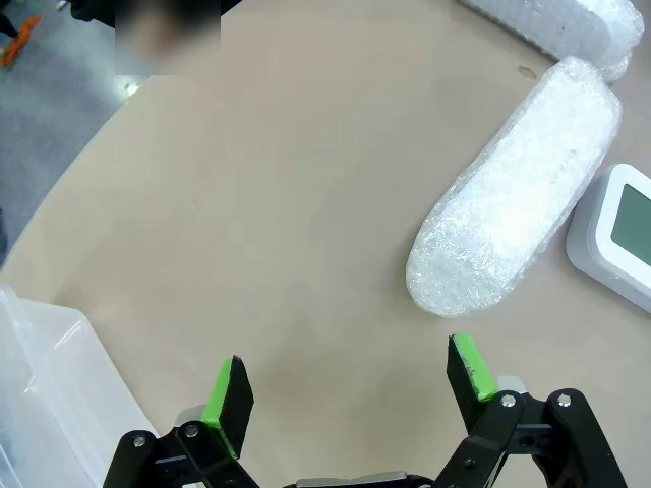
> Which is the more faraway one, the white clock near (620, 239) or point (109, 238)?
Point (109, 238)
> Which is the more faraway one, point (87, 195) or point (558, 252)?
Point (87, 195)
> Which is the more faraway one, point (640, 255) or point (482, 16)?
Point (482, 16)
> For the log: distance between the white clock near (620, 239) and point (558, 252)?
5.2 cm
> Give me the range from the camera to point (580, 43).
19.2 cm
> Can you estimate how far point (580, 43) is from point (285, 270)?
27.9 cm
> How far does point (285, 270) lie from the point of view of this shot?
25.5 cm
